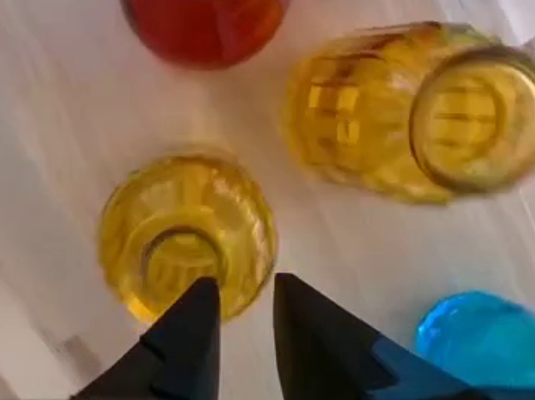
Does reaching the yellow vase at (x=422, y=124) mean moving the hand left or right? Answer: My answer: right.
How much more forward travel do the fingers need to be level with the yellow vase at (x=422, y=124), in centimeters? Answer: Looks like 2.5 cm.
